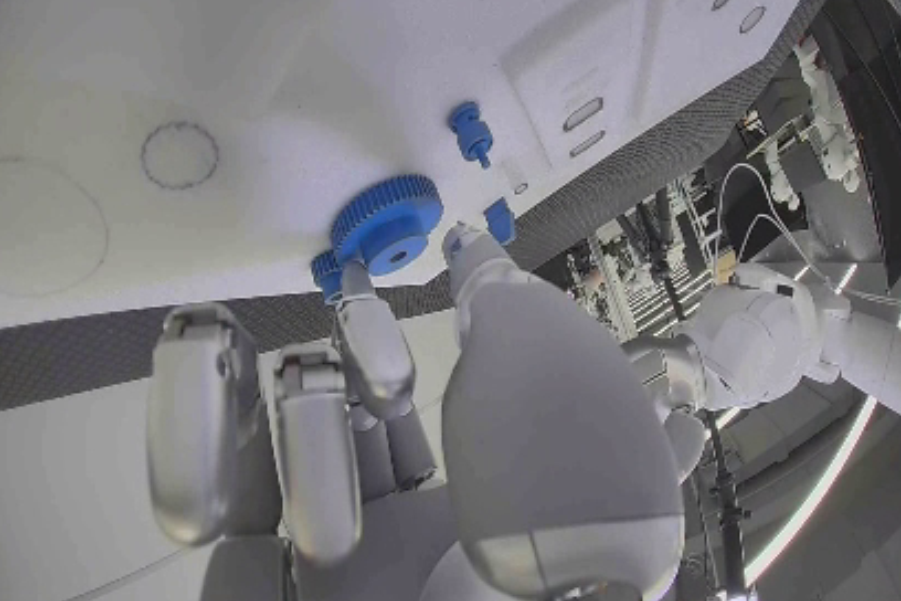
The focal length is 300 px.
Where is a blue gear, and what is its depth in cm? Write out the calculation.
Position in the image: (389, 224)
Opposite edges: (337, 251), (440, 200)
Apparent size = √((440 - 337)² + (251 - 200)²) = 115 px
Actual size ≈ 5.6 cm
Depth = focal length × actual size / apparent size = 300 × 5.6 / 115 = 14.6 cm
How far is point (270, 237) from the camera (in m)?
0.12
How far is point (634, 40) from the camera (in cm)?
9.8
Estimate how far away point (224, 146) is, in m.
0.07
